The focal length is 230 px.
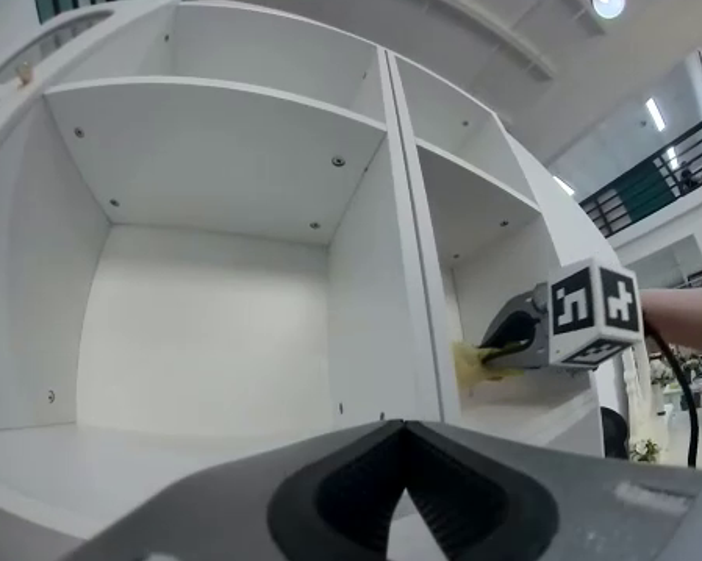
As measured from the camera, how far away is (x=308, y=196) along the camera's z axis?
12.30 inches

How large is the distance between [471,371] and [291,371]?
0.829 ft

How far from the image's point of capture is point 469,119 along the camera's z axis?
1.468 ft

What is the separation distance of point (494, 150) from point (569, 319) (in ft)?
1.40

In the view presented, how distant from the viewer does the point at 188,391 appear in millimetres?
276

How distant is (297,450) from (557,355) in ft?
0.70

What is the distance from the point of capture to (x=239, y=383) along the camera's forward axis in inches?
11.84

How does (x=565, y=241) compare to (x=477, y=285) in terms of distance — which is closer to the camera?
(x=477, y=285)

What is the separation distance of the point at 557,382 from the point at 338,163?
41.3cm

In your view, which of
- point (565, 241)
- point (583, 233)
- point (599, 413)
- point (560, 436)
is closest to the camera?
point (599, 413)

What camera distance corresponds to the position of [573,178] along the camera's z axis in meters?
3.08

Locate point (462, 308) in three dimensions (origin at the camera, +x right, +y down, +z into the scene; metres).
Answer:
(0.237, 0.059, 0.464)

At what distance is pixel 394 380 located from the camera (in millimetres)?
157

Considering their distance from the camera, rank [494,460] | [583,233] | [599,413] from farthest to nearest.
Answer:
[583,233] → [599,413] → [494,460]

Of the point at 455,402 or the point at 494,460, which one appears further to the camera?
the point at 455,402

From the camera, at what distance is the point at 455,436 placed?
0.244 feet

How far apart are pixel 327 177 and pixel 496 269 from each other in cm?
33.3

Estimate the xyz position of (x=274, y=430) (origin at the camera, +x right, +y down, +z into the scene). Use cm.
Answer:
(-11.3, 20.1, 28.8)

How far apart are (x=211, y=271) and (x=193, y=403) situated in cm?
18.9

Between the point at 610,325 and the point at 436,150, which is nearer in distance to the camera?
the point at 610,325

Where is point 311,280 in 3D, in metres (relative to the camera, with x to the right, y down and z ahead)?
(-0.064, 0.000, 0.392)

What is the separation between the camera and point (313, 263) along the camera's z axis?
15.98 inches

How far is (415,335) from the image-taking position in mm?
142
